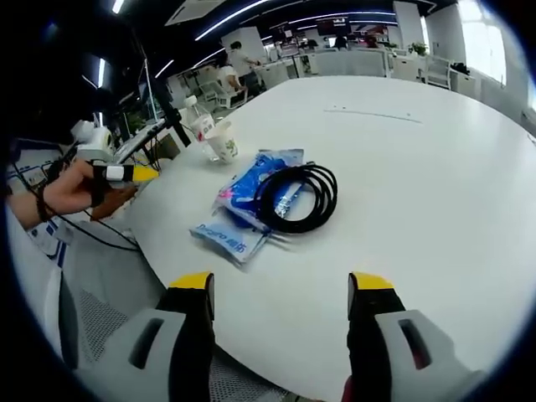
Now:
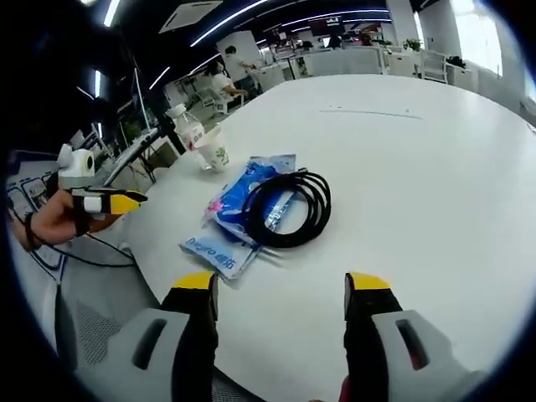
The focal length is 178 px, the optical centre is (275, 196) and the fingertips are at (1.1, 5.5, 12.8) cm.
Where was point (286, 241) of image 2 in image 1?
[296, 226]
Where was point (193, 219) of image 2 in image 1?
[202, 207]
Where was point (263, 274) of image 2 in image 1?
[272, 259]
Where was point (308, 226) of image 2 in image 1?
[315, 214]
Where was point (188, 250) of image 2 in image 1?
[199, 235]
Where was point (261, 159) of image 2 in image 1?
[270, 152]
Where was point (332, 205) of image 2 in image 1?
[338, 198]
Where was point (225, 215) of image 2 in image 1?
[238, 202]
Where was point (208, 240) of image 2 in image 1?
[218, 226]
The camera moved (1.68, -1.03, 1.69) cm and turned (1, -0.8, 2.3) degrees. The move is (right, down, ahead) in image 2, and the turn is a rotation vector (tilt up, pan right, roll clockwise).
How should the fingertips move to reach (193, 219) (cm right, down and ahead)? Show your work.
Same point in image 1: (202, 207)
Lens distortion: too large to triangulate
Estimated depth ≈ 30.2 cm
Right of the camera ≈ -15.3 cm
Down from the camera ≈ 4.4 cm
From the fingertips = (right, down, depth) - fingertips = (-15.3, 4.4, 30.2) - (1.1, 5.5, 12.8) = (-16.4, -1.1, 17.4) cm
Between the fingers? no
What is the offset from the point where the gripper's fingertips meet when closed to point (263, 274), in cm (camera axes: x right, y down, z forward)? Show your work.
Same point in image 1: (272, 259)
Lens distortion: too large to triangulate
Estimated depth ≈ 19.1 cm
Right of the camera ≈ -1.4 cm
Down from the camera ≈ 9.0 cm
From the fingertips = (right, down, depth) - fingertips = (-1.4, 9.0, 19.1) - (1.1, 5.5, 12.8) = (-2.5, 3.5, 6.3) cm
Between the fingers? no
